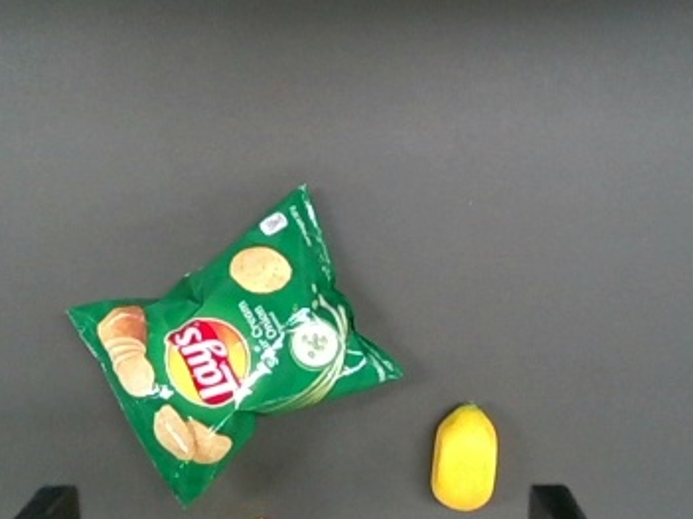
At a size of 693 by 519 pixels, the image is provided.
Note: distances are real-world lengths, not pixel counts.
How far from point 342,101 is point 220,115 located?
9.3cm

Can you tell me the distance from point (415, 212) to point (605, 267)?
152 millimetres

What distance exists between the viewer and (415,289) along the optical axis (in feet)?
1.983

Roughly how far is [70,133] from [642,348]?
46.8 centimetres

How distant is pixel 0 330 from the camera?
61.2 cm

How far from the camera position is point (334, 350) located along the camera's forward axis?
22.10 inches

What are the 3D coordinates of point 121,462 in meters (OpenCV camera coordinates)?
(-0.178, 0.161, 0.627)

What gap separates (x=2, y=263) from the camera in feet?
1.986

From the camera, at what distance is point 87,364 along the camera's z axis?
0.618 m

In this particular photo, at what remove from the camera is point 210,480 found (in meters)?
0.589

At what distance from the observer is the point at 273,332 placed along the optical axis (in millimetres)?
556

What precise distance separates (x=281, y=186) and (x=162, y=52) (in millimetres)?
135

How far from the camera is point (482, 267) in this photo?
1.974ft

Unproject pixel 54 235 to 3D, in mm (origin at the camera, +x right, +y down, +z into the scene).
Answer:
(-224, -18, 603)

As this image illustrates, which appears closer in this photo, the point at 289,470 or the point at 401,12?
the point at 401,12

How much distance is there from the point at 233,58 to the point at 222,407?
0.259 meters

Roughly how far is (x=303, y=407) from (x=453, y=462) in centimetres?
11.8

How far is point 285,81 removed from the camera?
58.8 centimetres

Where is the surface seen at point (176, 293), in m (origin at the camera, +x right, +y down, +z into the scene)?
(-0.125, 0.024, 0.576)
